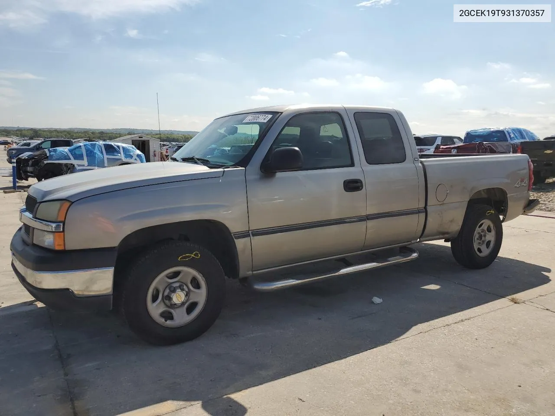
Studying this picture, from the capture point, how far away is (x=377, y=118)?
478 centimetres

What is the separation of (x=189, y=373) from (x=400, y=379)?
1462mm

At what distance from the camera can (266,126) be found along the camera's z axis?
4090mm

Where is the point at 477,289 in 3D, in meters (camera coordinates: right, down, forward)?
(2.21, 0.90, 4.96)

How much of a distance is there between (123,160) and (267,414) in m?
14.3

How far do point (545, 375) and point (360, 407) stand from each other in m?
1.44

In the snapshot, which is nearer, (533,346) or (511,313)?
(533,346)

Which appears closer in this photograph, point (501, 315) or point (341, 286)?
point (501, 315)

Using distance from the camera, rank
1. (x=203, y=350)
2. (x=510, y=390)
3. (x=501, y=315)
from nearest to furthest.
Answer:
1. (x=510, y=390)
2. (x=203, y=350)
3. (x=501, y=315)

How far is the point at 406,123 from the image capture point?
4992mm

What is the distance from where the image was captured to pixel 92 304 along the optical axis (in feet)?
10.6

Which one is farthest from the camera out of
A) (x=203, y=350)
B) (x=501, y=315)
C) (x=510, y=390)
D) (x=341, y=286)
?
(x=341, y=286)

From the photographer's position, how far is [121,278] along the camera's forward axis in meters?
3.48

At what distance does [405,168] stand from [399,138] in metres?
0.35

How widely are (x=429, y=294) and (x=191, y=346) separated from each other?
2.63m

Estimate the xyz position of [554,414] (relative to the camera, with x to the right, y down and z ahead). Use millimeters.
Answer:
(1671, 1249, 2711)

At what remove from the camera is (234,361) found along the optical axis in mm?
3350

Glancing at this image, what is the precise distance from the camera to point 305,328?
12.9 feet

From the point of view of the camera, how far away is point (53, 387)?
2.98 meters

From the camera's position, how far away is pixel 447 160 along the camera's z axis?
16.8 feet

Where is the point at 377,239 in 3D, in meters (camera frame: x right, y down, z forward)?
(1.02, 0.33, 4.62)

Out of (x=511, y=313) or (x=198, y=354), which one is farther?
(x=511, y=313)

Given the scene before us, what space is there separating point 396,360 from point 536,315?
178 cm
